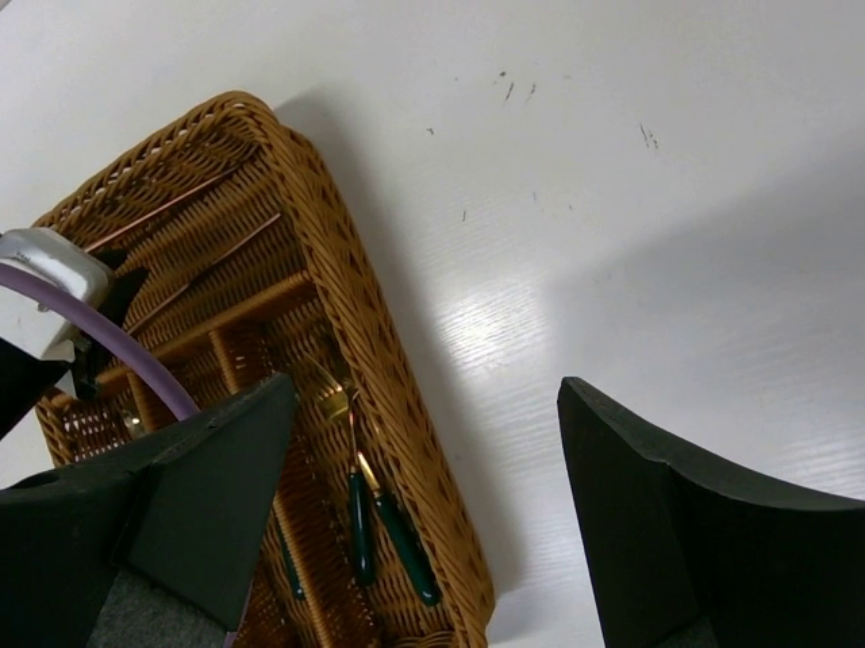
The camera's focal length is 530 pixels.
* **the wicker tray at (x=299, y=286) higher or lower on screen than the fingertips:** higher
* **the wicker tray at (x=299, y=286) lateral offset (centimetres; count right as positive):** -8.5
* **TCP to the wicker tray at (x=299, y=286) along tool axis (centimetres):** 14.4
